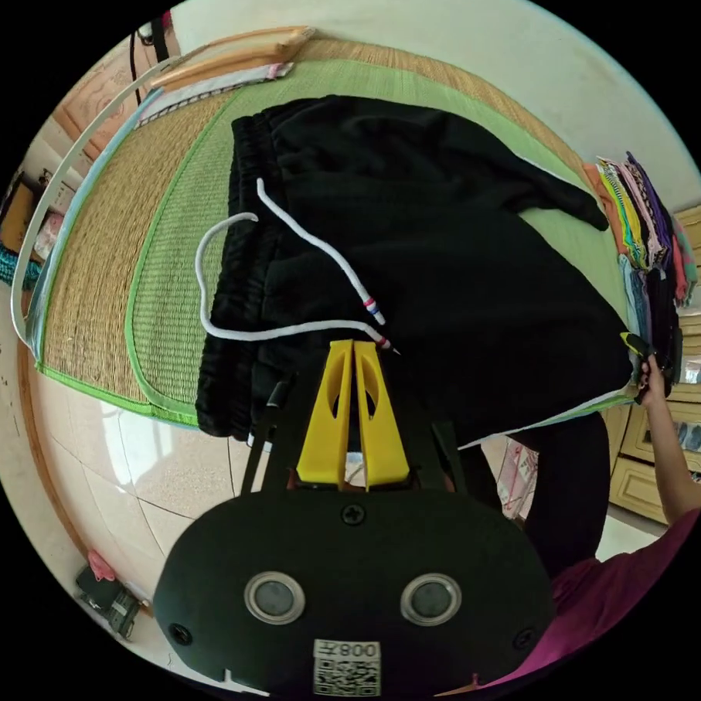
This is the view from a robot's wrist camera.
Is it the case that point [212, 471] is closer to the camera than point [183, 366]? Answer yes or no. No
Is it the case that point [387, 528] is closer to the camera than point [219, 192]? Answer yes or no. Yes
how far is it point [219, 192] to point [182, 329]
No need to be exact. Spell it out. Twenty centimetres
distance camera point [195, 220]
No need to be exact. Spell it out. Twenty-two centimetres
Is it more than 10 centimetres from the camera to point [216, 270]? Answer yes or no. Yes
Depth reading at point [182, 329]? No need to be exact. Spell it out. Twenty-two centimetres
